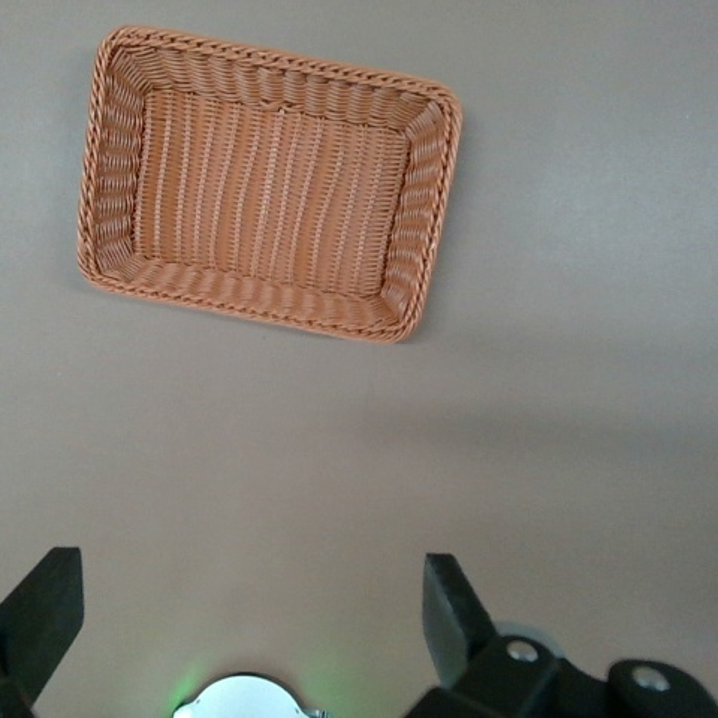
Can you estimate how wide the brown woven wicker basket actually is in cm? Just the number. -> 24.2
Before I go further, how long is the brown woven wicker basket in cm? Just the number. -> 34.0
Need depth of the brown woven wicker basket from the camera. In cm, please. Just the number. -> 59.9
